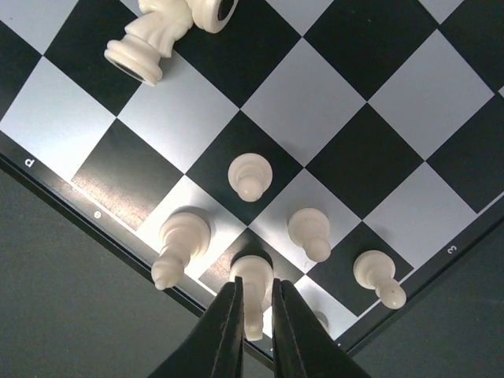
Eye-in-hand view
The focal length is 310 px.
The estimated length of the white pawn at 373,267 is 0.9 inches.
